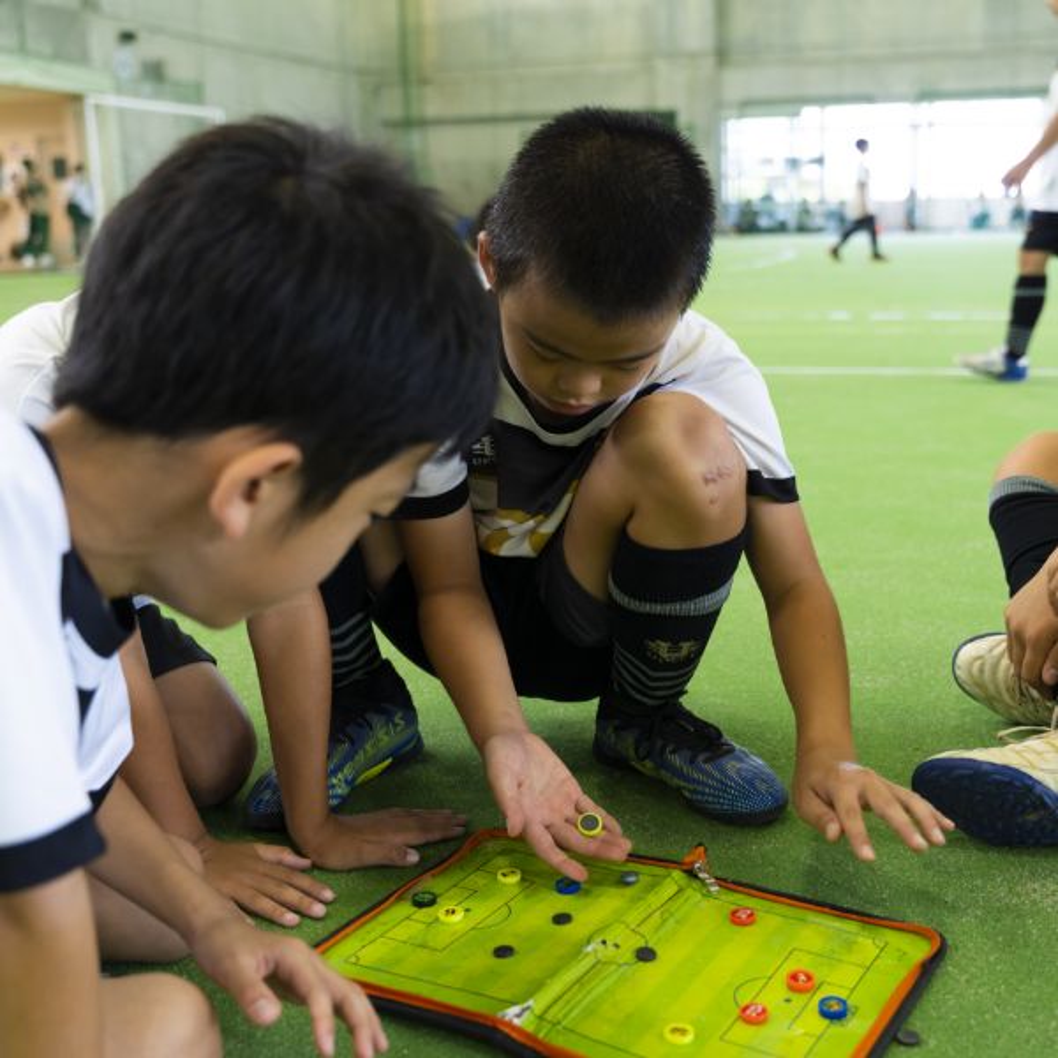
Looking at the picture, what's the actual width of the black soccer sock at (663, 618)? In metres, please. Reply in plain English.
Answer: Somewhere near 0.09 metres.
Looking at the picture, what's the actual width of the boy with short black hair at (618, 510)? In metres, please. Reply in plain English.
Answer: Somewhere near 0.39 metres.
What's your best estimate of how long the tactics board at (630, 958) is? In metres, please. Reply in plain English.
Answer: Roughly 0.46 metres.
